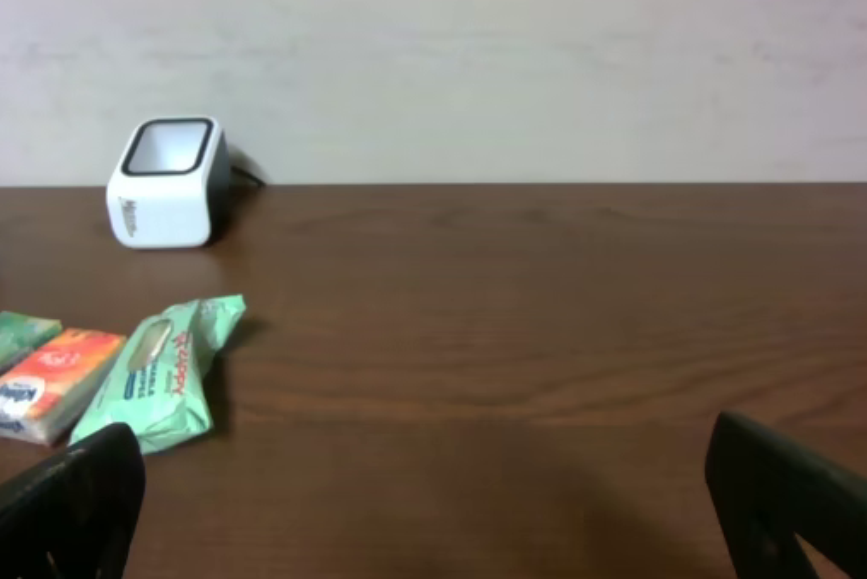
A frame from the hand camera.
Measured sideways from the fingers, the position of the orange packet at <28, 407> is 21 cm to the left.
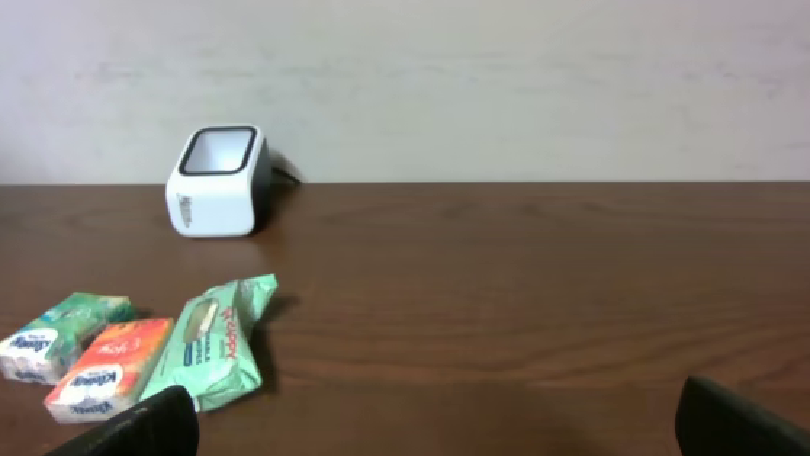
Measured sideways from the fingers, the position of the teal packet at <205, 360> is 14 cm to the left.
